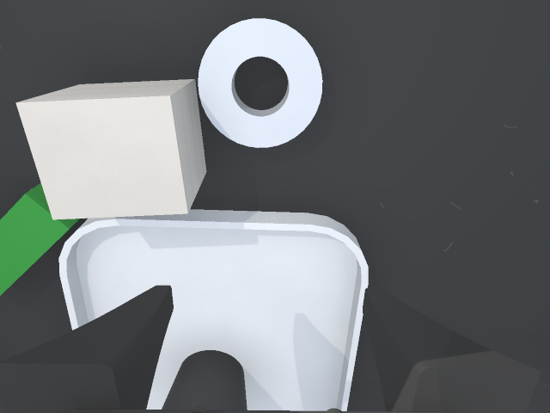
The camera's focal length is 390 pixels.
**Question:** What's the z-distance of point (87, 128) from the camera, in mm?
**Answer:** 177

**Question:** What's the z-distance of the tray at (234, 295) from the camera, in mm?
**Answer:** 291

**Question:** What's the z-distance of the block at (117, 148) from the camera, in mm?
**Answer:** 181

